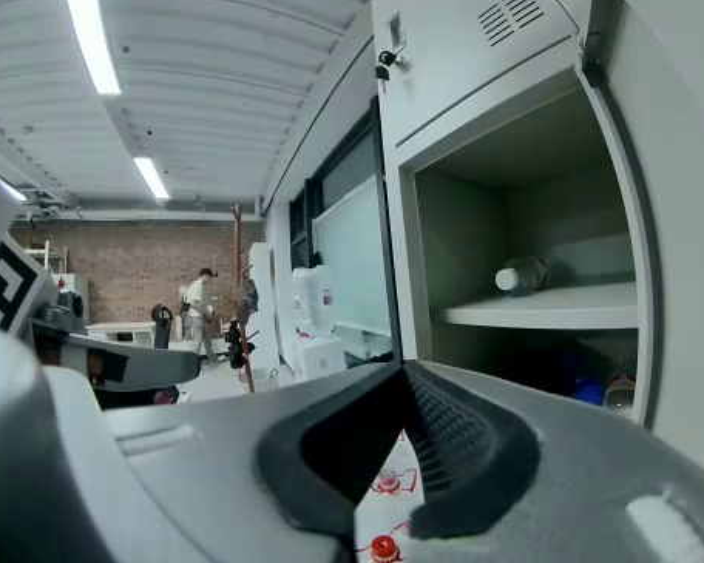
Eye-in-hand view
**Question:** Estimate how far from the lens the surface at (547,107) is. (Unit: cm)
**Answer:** 15.3 cm

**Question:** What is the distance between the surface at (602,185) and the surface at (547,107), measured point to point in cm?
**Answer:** 32.5 cm

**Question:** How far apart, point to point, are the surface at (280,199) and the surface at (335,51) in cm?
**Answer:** 258.9 cm

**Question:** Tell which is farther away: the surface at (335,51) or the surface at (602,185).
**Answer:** The surface at (335,51)

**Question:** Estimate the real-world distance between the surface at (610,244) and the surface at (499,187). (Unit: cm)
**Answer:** 28.0 cm

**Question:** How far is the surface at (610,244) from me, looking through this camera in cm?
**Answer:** 28.9 cm

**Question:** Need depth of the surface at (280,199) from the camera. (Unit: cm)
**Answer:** 360.0 cm

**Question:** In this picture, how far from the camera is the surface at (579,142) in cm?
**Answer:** 20.9 cm

